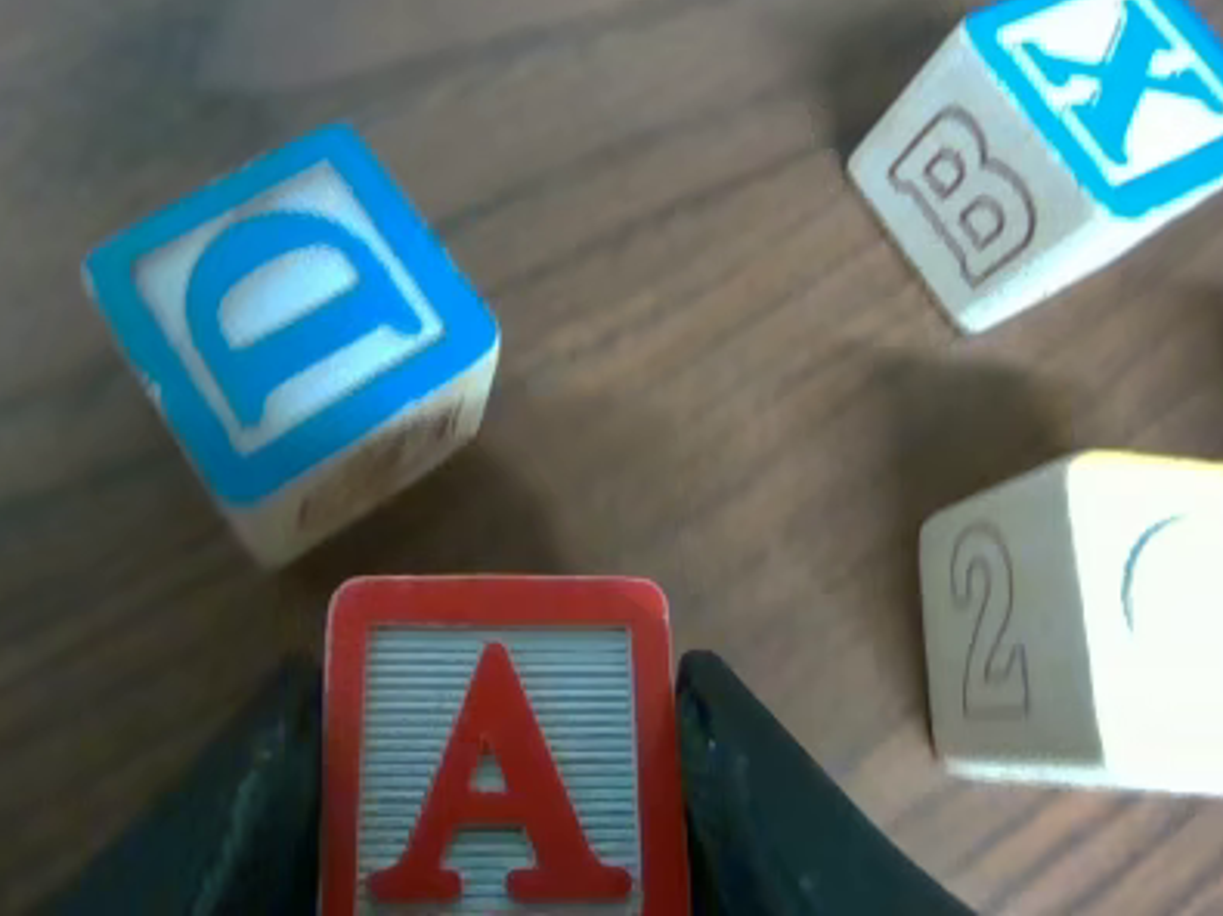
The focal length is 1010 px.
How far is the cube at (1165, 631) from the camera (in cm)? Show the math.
Actual span ≈ 3.0 cm
Endpoints: (1155, 788), (1177, 463)
Span in the image = √((1177 − 1155)² + (788 − 463)²) = 326 px
Distance from the camera = focal length × actual span ÷ span in the image = 1010 × 3.0 ÷ 326 = 9.3 cm
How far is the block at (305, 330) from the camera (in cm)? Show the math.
Actual span ≈ 2.9 cm
Endpoints: (167, 420), (438, 245)
Span in the image = √((438 − 167)² + (420 − 245)²) = 323 px
Distance from the camera = focal length × actual span ÷ span in the image = 1010 × 2.9 ÷ 323 = 9.1 cm
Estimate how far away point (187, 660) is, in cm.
10.9
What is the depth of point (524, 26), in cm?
14.5
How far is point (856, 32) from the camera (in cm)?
15.2
